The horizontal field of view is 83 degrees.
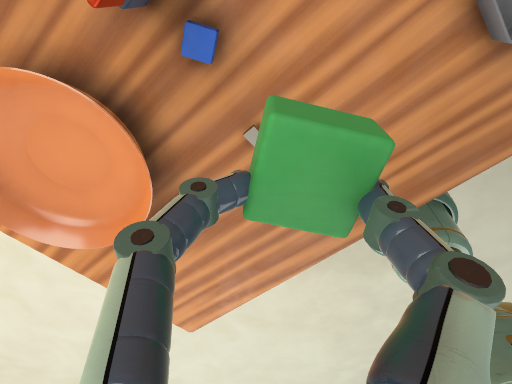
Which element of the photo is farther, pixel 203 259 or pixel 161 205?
pixel 203 259

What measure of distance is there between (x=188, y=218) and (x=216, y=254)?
18.74 inches

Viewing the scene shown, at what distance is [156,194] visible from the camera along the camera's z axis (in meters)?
0.455

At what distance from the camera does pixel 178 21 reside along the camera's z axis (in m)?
0.321

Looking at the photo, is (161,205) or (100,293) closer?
(161,205)

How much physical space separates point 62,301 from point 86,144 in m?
2.082

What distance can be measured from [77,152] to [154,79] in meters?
0.159

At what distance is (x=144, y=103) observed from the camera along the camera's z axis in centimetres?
37.3

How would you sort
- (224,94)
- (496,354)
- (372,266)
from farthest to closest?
(372,266) > (496,354) > (224,94)

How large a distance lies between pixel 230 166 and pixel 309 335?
2139 millimetres

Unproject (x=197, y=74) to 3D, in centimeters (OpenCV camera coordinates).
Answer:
(-7.1, -14.3, 35.3)

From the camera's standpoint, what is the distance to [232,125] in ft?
1.277

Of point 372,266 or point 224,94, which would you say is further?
point 372,266

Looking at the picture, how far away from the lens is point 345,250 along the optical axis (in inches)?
65.91

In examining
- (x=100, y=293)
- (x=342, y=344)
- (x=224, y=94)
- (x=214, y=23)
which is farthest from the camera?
(x=342, y=344)

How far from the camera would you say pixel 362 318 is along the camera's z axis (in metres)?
2.058

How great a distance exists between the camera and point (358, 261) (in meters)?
1.725

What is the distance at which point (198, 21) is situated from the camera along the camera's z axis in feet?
1.053

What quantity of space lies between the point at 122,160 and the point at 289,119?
388 mm

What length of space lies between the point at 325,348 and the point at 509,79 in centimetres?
239.5

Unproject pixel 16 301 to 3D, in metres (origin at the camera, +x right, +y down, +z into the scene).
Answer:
(-1.639, 0.749, 1.983)

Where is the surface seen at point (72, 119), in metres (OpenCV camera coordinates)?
(-0.239, -0.095, 0.378)

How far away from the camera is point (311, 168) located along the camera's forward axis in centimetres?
7.9
